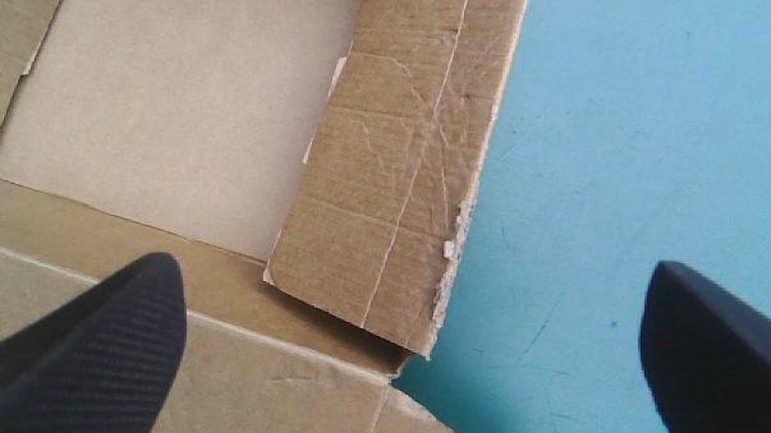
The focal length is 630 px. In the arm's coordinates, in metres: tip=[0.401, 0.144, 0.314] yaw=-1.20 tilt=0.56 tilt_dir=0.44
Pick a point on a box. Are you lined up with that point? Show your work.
Box: pixel (257, 50)
Where the gripper would land: (421, 283)
Offset right in the picture ≈ -0.098 m
Offset up in the picture ≈ 0.126 m
Picture right, in the arm's axes = (cos(yaw), sin(yaw)) = (cos(-1.20), sin(-1.20)) = (0.362, -0.932)
Picture up, in the arm's axes = (-sin(yaw), cos(yaw)) = (0.932, 0.362)
Move = offset right · picture right + offset up · picture up = -0.098 · (0.362, -0.932) + 0.126 · (0.932, 0.362) = (0.082, 0.137) m
Target = tip + move = (0.401, 0.144) + (0.082, 0.137) = (0.483, 0.281) m
Length of the move = √(0.082² + 0.137²) = 0.160 m
Lined up (within 0.02 m)? 0.160 ≥ 0.02, so no
